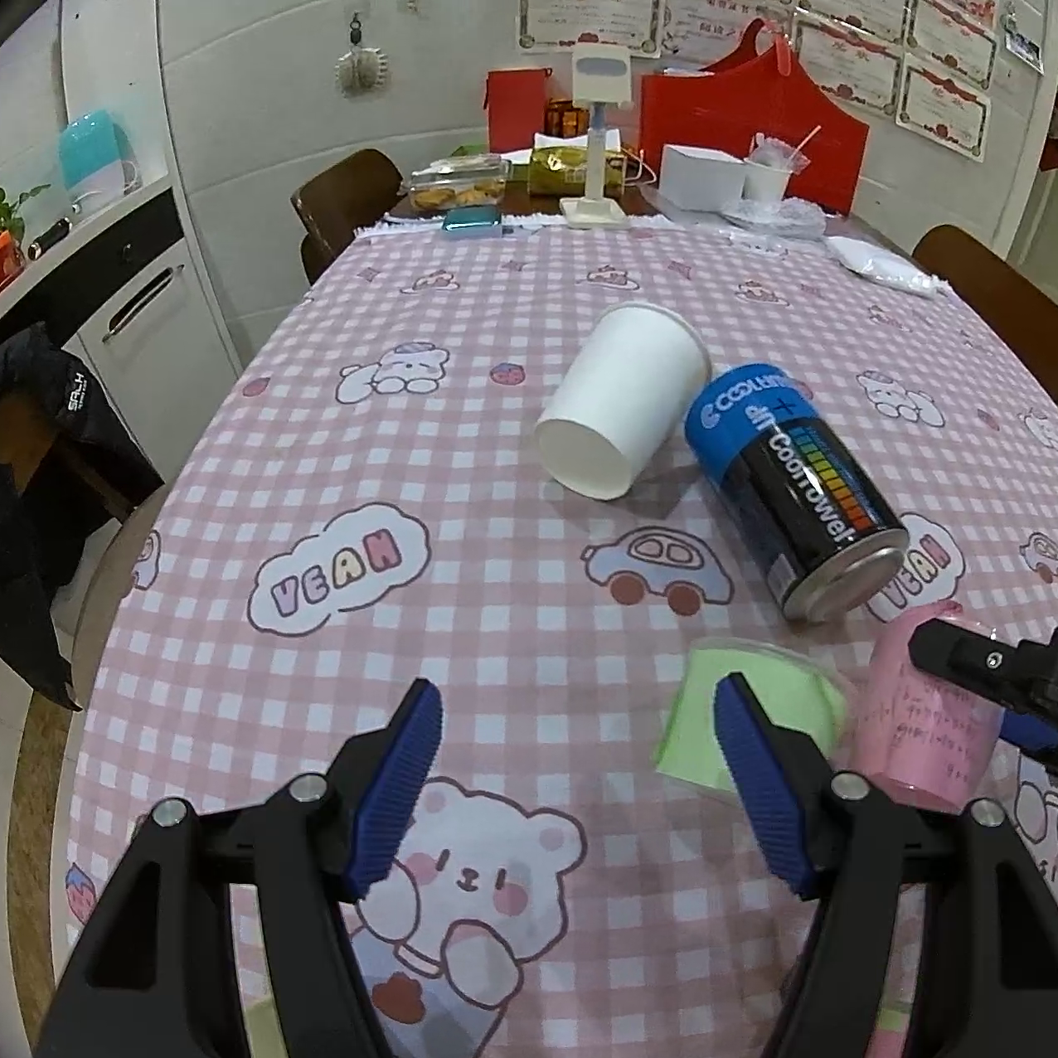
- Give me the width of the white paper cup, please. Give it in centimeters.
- 5.8 centimeters
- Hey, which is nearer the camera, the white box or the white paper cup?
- the white paper cup
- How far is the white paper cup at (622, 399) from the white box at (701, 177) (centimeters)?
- 57.0 centimeters
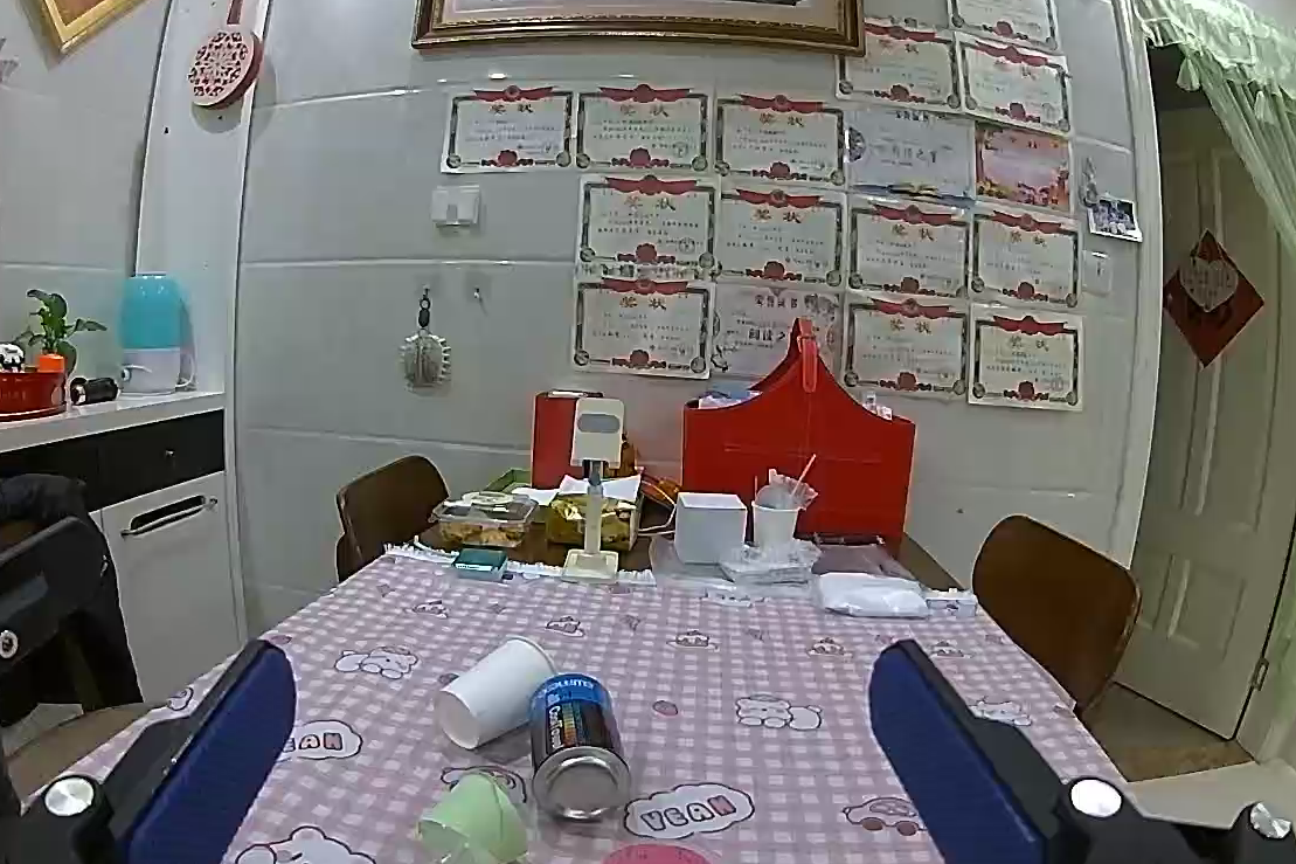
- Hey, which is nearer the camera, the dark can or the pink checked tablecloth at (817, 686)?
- the dark can
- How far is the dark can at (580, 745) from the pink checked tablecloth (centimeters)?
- 31.8 centimeters
